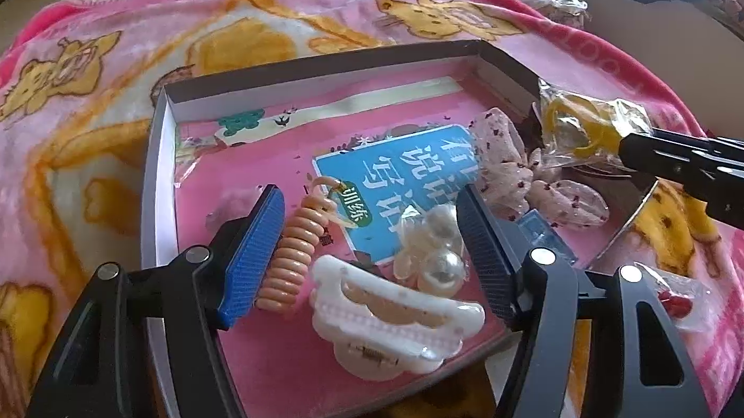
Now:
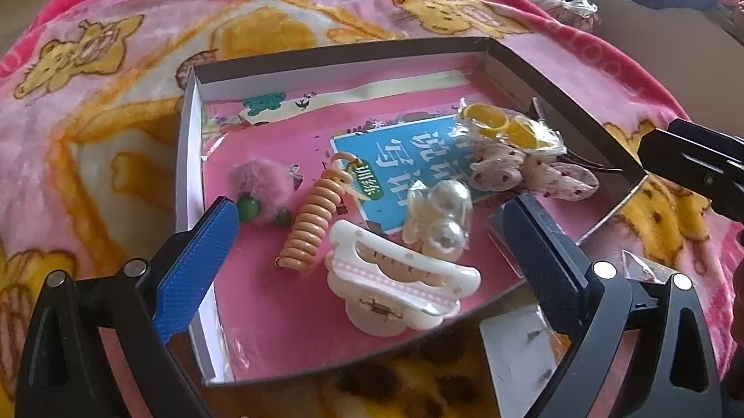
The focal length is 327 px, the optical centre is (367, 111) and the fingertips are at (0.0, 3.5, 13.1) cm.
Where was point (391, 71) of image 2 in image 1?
[376, 81]
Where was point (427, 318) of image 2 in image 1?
[425, 363]
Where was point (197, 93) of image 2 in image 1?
[169, 113]
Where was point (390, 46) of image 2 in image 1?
[374, 54]
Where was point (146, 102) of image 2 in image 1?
[120, 125]
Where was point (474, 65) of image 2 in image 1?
[466, 71]
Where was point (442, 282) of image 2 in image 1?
[440, 322]
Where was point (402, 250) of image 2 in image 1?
[394, 288]
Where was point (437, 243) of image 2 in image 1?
[433, 278]
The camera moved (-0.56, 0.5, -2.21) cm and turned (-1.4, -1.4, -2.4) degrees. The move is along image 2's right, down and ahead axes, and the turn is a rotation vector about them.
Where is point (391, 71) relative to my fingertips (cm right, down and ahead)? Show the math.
Match in image 1: (376, 81)
Lens distortion: small
With the camera's turn undone = (376, 81) rotated by (1.4, 1.4, 2.4) degrees = (385, 73)
Disparity in x = 385 - 391 = -6 px, too small to triangulate
Estimated depth ≈ 30.9 cm
Right of the camera = (x - centre x) * depth / focal length = (391 - 367) * 30.9 / 327 = 2.3 cm
Down from the camera = (y - centre y) * depth / focal length = (71 - 111) * 30.9 / 327 = -3.8 cm
From the fingertips = (right, down, depth) - fingertips = (2.3, -3.8, 30.9) - (0.0, 3.5, 13.1) = (2.3, -7.3, 17.8) cm
Between the fingers? no
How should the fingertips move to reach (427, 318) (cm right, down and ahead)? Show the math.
Match in image 1: (425, 363)
Lens distortion: too large to triangulate
Estimated depth ≈ 11.8 cm
Right of the camera ≈ 2.6 cm
Down from the camera ≈ 8.9 cm
From the fingertips = (right, down, depth) - fingertips = (2.6, 8.9, 11.8) - (0.0, 3.5, 13.1) = (2.6, 5.4, -1.3) cm
Between the fingers? no
